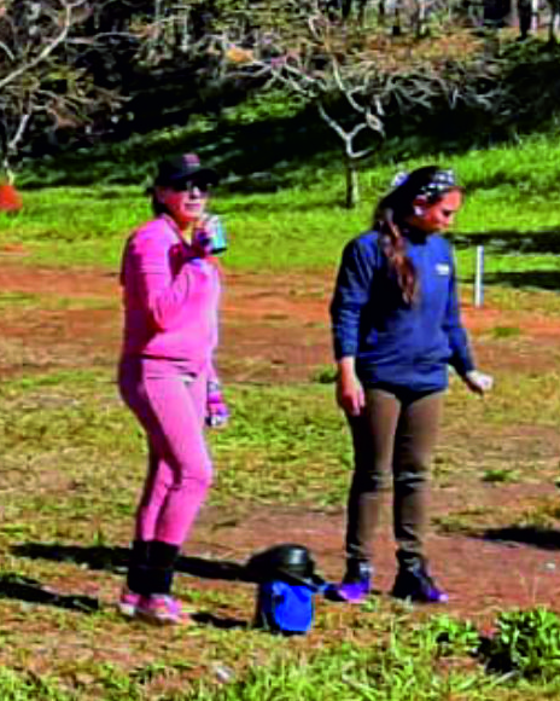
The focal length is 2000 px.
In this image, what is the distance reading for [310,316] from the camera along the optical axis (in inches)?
801

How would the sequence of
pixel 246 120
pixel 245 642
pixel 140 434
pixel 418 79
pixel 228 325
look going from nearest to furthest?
pixel 245 642 → pixel 140 434 → pixel 228 325 → pixel 418 79 → pixel 246 120

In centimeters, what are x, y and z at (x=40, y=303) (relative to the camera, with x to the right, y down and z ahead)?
(-256, -49, 2158)

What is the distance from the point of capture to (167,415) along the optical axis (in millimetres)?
6769

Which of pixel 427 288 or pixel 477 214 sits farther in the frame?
pixel 477 214

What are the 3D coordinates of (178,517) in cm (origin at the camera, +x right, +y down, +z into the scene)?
(-35, 57, 683)

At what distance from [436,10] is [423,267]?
127ft

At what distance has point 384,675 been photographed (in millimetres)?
6215

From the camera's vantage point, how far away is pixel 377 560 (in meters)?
8.22

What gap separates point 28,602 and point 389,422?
4.82 feet

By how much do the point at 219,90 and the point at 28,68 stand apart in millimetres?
7856

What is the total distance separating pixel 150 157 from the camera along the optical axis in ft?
164

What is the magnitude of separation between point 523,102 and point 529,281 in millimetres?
21069

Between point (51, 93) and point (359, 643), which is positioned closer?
point (359, 643)

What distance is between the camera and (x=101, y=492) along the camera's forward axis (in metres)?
9.81

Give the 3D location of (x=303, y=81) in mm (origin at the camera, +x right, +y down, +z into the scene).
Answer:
(504, -5654, 42435)

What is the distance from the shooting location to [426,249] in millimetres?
7193

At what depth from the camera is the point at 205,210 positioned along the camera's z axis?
701 cm

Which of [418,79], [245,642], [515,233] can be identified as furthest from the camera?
[418,79]

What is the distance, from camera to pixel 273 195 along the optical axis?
42833 mm

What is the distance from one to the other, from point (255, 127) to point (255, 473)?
1573 inches

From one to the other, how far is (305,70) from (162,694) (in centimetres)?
3661

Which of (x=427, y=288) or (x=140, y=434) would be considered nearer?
(x=427, y=288)
